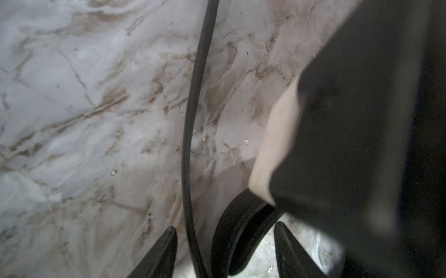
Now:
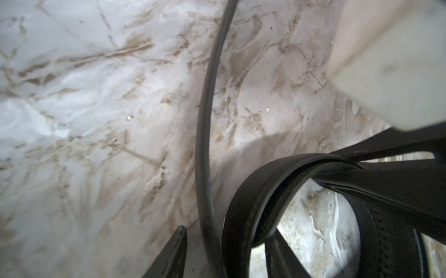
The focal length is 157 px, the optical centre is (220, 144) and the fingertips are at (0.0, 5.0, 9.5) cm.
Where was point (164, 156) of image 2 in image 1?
[149, 203]
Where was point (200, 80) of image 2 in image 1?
[177, 123]
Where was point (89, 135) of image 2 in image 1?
[80, 195]
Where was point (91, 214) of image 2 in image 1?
[90, 264]
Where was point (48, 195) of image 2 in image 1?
[51, 253]
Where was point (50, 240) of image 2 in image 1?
out of view
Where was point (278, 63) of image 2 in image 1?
[256, 90]
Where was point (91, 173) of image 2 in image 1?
[86, 229]
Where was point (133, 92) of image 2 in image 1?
[114, 147]
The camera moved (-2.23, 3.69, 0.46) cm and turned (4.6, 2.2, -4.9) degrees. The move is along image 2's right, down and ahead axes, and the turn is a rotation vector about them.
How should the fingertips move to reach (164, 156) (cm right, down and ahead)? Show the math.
Same point in image 1: (149, 203)
Lens distortion: small
With the camera's turn undone = (149, 203) rotated by (-4.6, -2.2, 4.9) degrees = (133, 212)
Parallax in y = 212 − 156 = 56 px
Pixels from centre = 212 − 144 = 68 px
Depth = (focal length × move down − pixels from centre × move ahead) / parallax = (157 × 3.69 − 68 × 0.46) / 56 = (579.33 − 31.28) / 56 = 548.05 / 56 = 9.8 cm
Right of the camera = (x − centre x) × depth / focal length = (164 − 220) × 9.8 / 157 = -3.5 cm
Down from the camera = (y − centre y) × depth / focal length = (156 − 144) × 9.8 / 157 = 0.7 cm
Offset = (right, down, depth) − fingertips = (-3.5, 0.7, 9.8) − (0.0, 5.0, 9.5) = (-3.5, -4.3, 0.3) cm
Between the fingers? no
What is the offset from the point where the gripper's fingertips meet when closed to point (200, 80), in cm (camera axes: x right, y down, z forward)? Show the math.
Same point in image 1: (177, 123)
Lens distortion: small
With the camera's turn undone = (177, 123) rotated by (-4.6, -2.2, 4.9) degrees = (172, 132)
Parallax in y = 132 − 80 = 52 px
Pixels from centre = 132 − 144 = -12 px
Depth = (focal length × move down − pixels from centre × move ahead) / parallax = (157 × 3.69 − (-12) × 0.46) / 52 = (579.33 − (-5.52)) / 52 = 584.85 / 52 = 11.2 cm
Right of the camera ≈ -1.4 cm
Down from the camera ≈ -4.3 cm
Offset = (right, down, depth) − fingertips = (-1.4, -4.3, 11.2) − (0.0, 5.0, 9.5) = (-1.4, -9.3, 1.7) cm
Between the fingers? no
